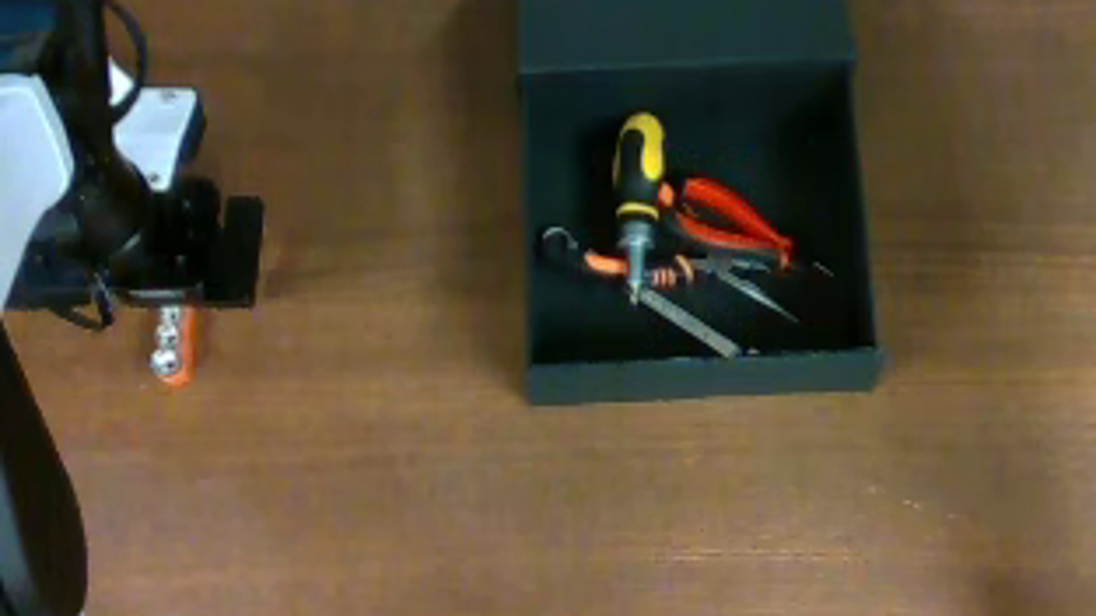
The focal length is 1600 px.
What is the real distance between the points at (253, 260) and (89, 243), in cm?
10.1
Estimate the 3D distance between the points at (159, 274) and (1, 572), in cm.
36.1
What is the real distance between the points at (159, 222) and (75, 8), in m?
0.119
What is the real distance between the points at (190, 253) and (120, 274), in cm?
3.7
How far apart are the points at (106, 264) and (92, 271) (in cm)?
1.1
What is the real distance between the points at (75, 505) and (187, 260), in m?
0.310
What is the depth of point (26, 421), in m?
0.520
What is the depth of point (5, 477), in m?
0.495
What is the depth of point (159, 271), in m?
0.844
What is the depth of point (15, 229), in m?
0.615
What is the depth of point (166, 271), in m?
0.844
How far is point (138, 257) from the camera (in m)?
0.827
